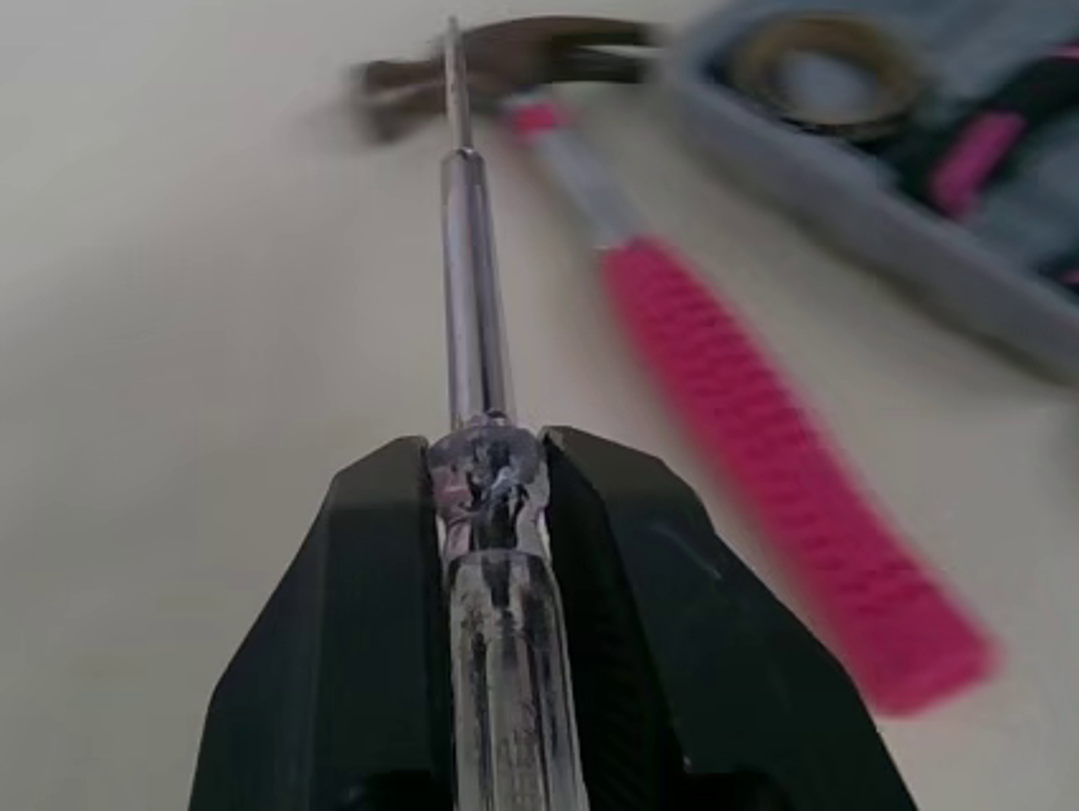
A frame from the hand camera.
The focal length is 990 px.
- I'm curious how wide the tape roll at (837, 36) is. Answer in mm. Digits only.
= 40
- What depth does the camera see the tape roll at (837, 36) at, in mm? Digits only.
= 217
